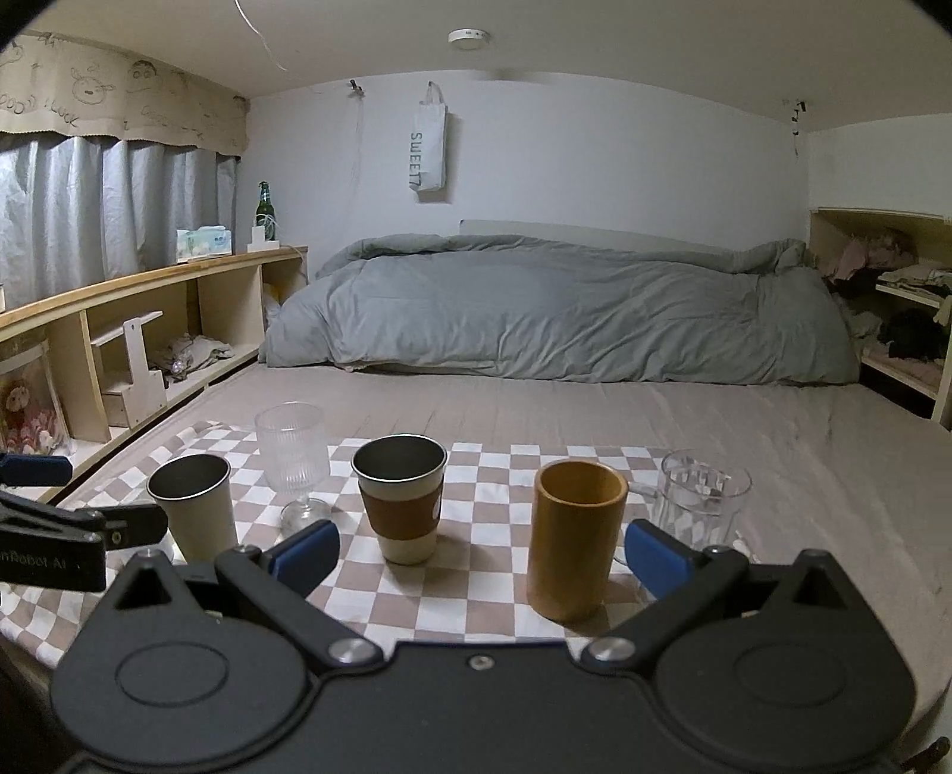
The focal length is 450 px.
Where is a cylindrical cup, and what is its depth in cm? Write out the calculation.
Location: (411, 458)
Opposite edges: (386, 559), (402, 434)
Size in pixels = √((402 − 386)² + (559 − 434)²) = 126 px
Actual size ≈ 11.9 cm
Distance from the camera = focal length × actual size / size in pixels = 450 × 11.9 / 126 = 42.5 cm
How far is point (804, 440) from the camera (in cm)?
79.6
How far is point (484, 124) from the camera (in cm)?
126.6
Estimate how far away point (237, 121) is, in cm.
119.1
